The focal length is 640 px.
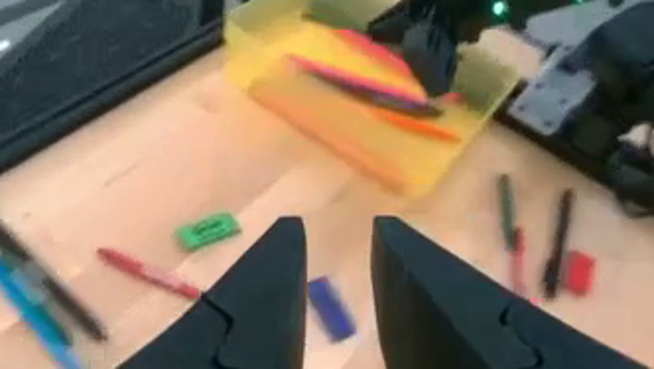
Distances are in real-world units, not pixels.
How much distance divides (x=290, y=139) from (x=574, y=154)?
0.977 ft

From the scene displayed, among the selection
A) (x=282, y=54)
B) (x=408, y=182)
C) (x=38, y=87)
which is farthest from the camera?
(x=38, y=87)

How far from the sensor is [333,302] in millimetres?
496

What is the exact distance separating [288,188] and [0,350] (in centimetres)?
26.0

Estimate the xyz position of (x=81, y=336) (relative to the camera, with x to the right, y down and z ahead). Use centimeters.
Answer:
(-16.8, 10.3, 43.1)

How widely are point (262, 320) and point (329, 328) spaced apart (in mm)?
422

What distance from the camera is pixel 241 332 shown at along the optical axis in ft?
0.220

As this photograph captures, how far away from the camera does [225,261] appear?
50.0cm

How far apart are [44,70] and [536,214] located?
77.0 cm

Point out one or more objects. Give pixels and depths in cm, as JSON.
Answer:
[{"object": "blue eraser", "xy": [326, 308], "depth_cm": 49.0}, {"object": "green eraser", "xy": [205, 231], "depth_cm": 50.7}]

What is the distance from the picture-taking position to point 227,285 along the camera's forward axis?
0.259 feet

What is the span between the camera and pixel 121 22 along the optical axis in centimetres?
110.3

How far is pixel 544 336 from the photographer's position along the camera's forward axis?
0.069m

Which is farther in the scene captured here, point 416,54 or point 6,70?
point 6,70

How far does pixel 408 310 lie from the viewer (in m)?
0.087

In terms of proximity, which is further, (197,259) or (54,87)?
(54,87)

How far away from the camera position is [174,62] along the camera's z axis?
2.035ft

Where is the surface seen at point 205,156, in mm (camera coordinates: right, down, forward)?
(-109, -25, 563)
